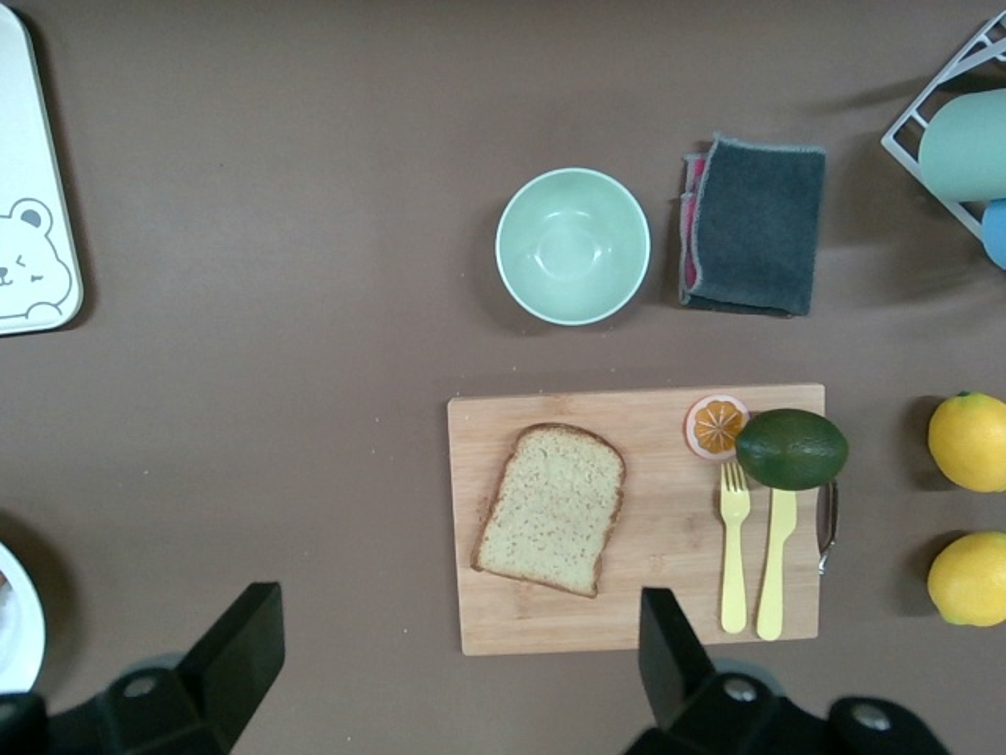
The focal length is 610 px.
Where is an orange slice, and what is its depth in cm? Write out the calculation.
Position in the image: (714, 423)
Edge pixels: (701, 455), (727, 396)
Span in pixels = sqrt((727 - 701)^2 + (455 - 396)^2) = 64 px
Physical span ≈ 5.6 cm
Depth = focal length * physical span / span in pixels = 610 * 5.6 / 64 = 53.4 cm
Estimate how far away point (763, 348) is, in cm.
53.6
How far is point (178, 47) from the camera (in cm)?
50.5
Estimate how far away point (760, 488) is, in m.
0.536
